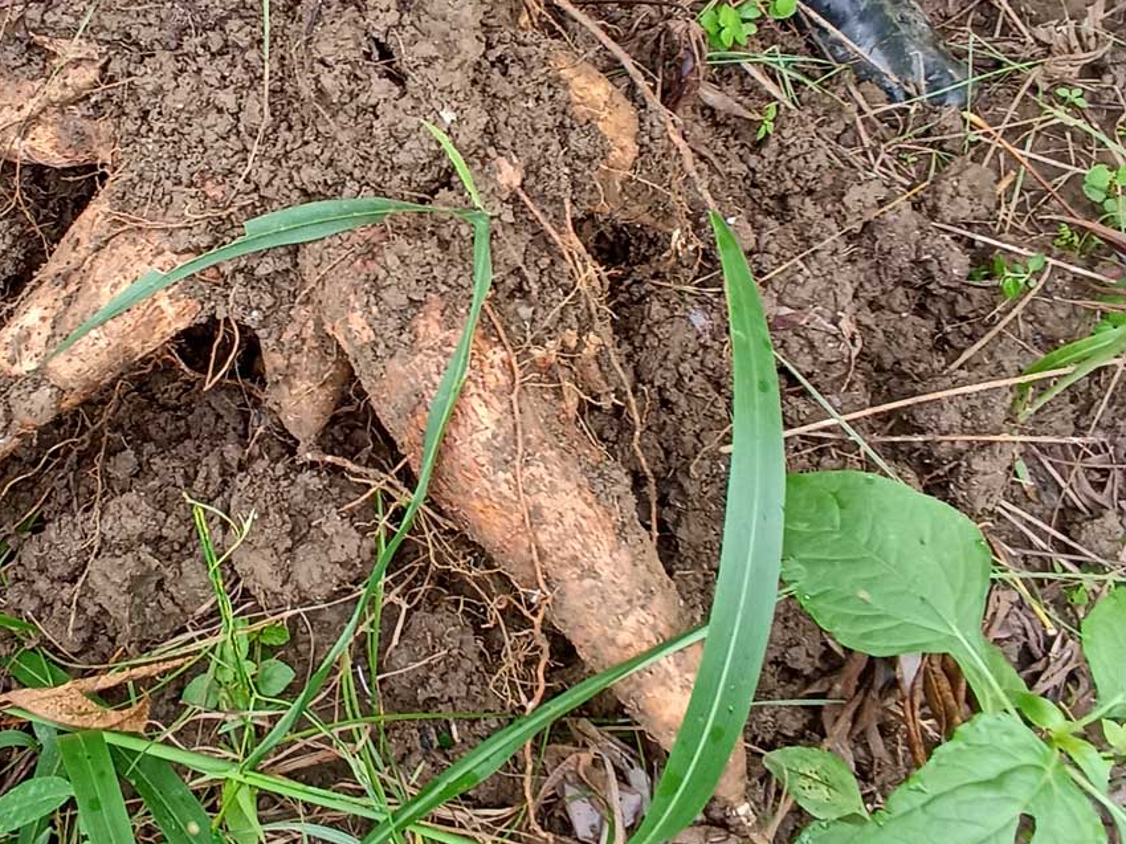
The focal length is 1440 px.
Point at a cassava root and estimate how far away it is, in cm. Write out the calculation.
Location: (521, 484)
Opposite edges: (345, 257), (743, 798)
Size in pixels = sqrt((743 - 345)^2 + (798 - 257)^2) = 672 px
Actual size ≈ 34.9 cm
Distance from the camera = focal length * actual size / size in pixels = 1440 * 34.9 / 672 = 74.8 cm
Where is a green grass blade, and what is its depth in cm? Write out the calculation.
Location: (731, 573)
Opposite edges: (689, 823), (719, 215)
Size in pixels = sqrt((719 - 689)^2 + (823 - 215)^2) = 609 px
Actual size ≈ 26.9 cm
Distance from the camera = focal length * actual size / size in pixels = 1440 * 26.9 / 609 = 63.6 cm
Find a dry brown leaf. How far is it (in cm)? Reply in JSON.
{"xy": [53, 712], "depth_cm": 74.0}
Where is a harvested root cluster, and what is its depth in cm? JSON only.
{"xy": [319, 294], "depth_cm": 75.4}
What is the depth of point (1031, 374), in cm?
85.9
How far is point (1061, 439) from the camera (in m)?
0.871
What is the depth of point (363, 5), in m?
0.736
